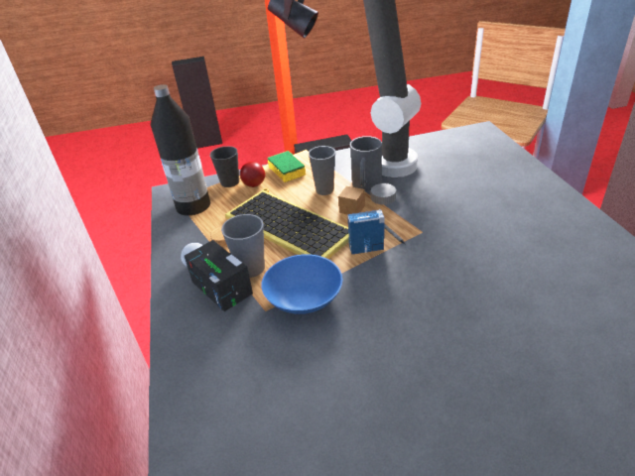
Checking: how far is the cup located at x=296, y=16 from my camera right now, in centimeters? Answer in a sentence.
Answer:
It's roughly 124.3cm from the lens.
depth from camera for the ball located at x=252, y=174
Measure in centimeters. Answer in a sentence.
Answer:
I'd estimate 128.8cm.
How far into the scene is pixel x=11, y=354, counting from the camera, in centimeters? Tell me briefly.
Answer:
Looks like 84.5cm.
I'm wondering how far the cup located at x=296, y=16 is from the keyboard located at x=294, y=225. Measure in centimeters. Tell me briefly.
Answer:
approx 52.2cm
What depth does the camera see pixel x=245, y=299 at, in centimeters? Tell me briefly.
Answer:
Around 100.6cm.
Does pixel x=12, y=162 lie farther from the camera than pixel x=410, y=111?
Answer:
No.
